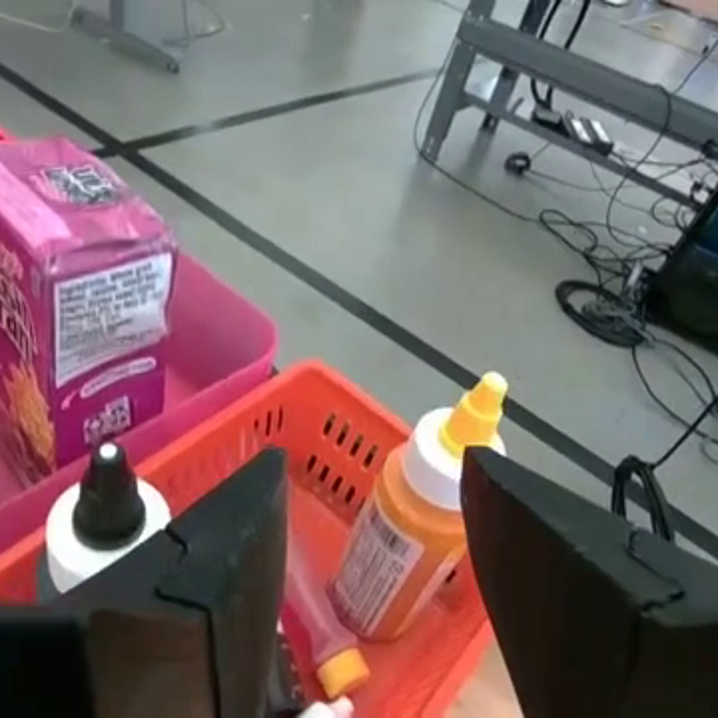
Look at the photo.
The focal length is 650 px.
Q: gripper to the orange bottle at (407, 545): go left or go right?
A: Pretty sure it's right.
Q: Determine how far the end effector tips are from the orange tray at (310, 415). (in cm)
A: Around 15 centimeters to the orange tray at (310, 415).
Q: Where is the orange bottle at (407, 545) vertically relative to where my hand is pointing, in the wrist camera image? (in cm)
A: 6 centimeters down in the wrist view.
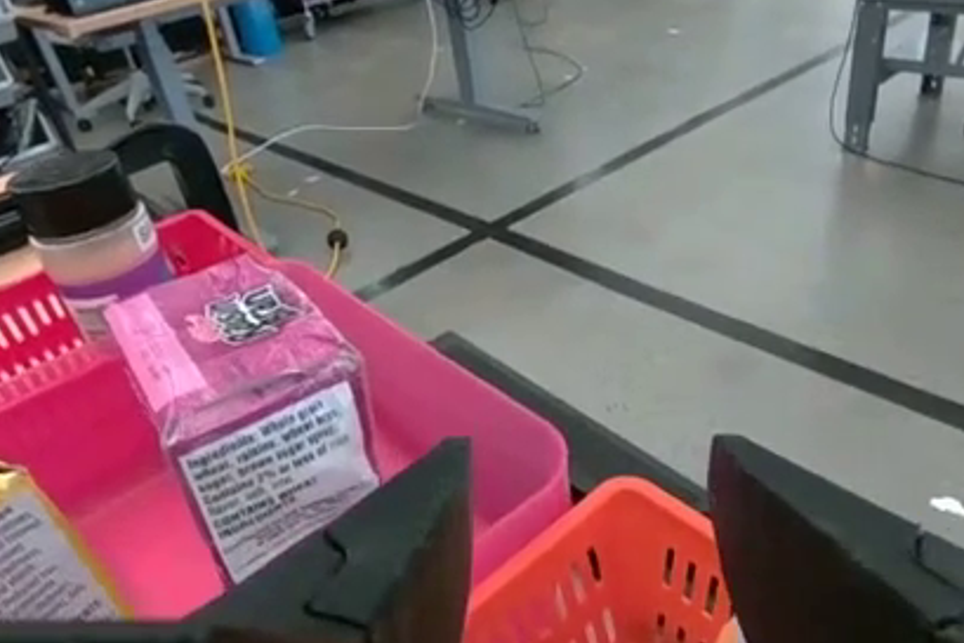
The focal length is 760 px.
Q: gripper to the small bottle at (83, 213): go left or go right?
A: Pretty sure it's left.
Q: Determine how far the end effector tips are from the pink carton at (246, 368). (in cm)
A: Around 8 centimeters to the pink carton at (246, 368).
